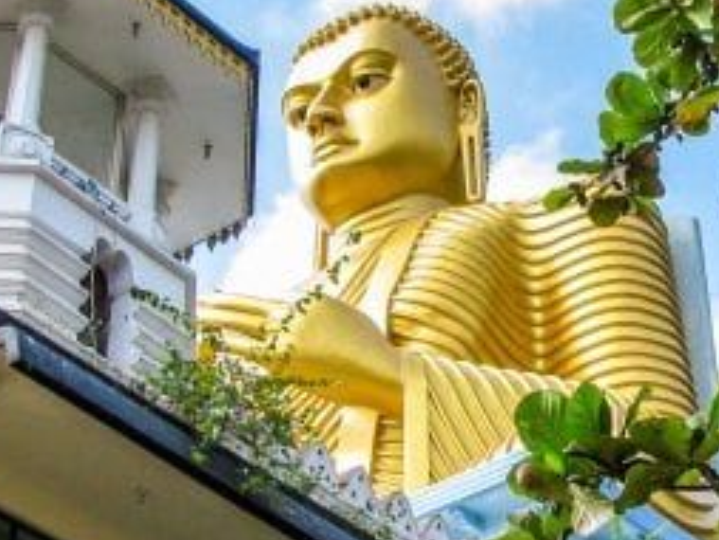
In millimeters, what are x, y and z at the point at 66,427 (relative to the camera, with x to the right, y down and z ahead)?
(-1305, 704, 9524)

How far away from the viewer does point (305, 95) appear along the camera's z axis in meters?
23.2

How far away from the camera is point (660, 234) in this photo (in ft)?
73.5

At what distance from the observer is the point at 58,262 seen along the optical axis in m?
12.8

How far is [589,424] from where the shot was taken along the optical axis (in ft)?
16.6

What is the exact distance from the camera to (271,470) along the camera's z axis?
10156 millimetres

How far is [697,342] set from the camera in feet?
71.4

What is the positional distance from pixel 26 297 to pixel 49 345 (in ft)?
10.5

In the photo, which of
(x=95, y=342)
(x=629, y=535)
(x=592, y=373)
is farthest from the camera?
(x=592, y=373)

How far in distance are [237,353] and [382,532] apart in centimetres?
172

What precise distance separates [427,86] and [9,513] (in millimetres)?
13603

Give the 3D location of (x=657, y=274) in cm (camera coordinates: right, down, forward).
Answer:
(307, 4, 2174)

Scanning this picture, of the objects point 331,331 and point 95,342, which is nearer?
point 95,342

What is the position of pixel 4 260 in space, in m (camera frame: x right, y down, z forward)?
(-2.08, -0.06, 12.54)

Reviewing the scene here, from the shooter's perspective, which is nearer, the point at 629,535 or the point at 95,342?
the point at 95,342

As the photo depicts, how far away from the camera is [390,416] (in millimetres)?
18747

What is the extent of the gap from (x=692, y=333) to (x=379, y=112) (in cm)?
408

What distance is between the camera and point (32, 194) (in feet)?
42.0

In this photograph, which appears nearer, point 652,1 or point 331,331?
point 652,1

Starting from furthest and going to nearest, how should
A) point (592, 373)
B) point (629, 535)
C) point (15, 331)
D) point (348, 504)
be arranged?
point (592, 373)
point (629, 535)
point (348, 504)
point (15, 331)

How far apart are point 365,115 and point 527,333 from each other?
3093 mm

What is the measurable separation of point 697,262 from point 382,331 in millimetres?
4368

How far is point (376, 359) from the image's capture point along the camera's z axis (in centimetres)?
1872
